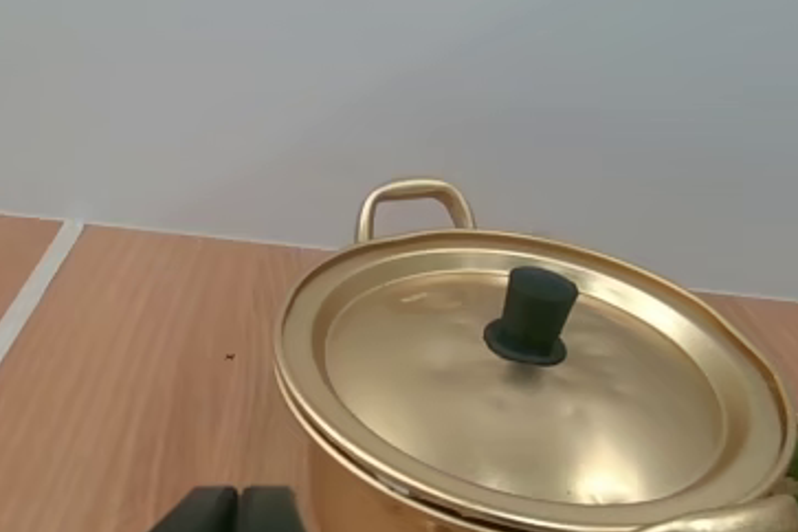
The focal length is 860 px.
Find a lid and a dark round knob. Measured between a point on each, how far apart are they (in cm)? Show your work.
Lid: at (528, 383), depth ≈ 26.8 cm
Dark round knob: at (537, 306), depth ≈ 26.9 cm
Gap in the image plane ≈ 2.4 cm
Depth gap = 26.9 - 26.8 = 0.1 cm
Distance = sqrt(gap in the image plane^2 + depth gap^2) = sqrt(2.4^2 + 0.1^2) = 2.4 cm
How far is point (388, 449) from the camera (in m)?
0.243
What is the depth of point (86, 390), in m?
0.365
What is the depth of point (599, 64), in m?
0.433
